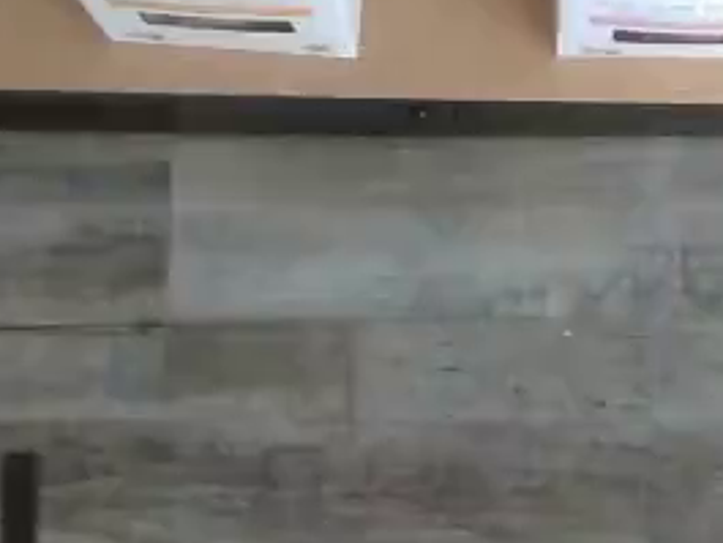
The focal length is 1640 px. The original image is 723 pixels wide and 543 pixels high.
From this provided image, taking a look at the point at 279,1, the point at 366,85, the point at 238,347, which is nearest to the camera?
the point at 279,1

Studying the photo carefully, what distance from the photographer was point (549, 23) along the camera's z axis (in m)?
0.781

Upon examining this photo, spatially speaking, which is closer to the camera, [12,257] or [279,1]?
[279,1]

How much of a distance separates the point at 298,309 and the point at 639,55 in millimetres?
215

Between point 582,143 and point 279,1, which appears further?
point 582,143

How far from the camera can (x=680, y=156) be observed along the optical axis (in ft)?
2.740

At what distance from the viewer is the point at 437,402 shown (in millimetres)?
821

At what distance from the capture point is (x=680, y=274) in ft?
2.698

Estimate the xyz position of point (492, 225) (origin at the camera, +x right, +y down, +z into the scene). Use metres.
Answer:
(0.067, -0.024, 0.837)

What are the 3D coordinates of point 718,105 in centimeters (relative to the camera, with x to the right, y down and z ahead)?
(16.9, -7.9, 77.5)

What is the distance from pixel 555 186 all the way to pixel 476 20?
0.103 meters

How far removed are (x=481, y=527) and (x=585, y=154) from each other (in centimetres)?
19.8

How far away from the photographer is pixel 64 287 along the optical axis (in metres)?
0.853

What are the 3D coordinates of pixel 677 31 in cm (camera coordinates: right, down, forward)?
(13.9, -10.6, 72.4)

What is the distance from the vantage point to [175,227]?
854mm

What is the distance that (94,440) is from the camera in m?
0.835

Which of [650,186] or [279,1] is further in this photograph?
[650,186]

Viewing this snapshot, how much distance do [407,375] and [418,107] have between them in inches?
5.26

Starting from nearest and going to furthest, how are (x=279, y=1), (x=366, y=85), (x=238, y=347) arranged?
(x=279, y=1)
(x=366, y=85)
(x=238, y=347)

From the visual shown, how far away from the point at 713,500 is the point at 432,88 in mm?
243

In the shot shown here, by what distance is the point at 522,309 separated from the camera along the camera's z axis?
827 mm

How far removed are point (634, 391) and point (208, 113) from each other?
259mm

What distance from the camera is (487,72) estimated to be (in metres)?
0.780
